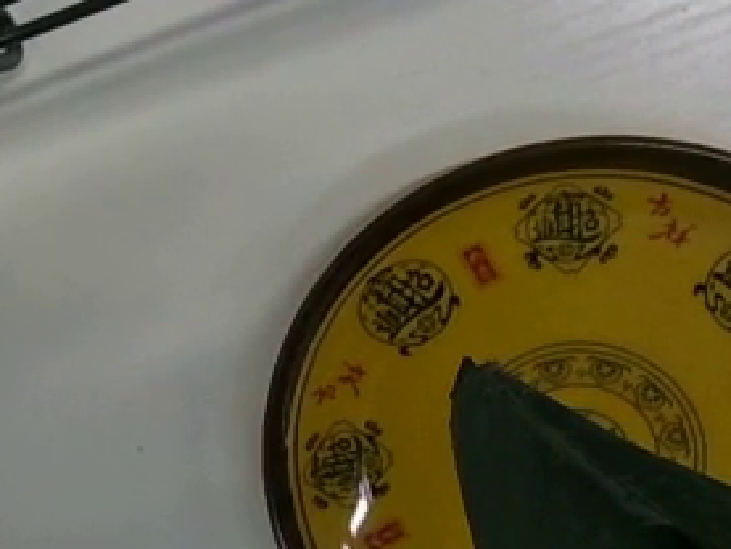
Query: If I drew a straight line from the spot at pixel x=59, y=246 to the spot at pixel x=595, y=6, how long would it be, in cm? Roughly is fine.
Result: 14cm
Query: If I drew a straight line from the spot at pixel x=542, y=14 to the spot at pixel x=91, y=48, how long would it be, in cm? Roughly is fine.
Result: 11cm
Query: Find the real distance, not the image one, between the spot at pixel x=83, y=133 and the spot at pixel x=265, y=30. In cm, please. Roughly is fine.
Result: 5cm
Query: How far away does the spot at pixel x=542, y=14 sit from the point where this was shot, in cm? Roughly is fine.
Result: 24cm
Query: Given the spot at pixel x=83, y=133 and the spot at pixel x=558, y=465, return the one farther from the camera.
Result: the spot at pixel x=83, y=133
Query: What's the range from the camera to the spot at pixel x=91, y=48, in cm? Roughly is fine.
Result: 25cm
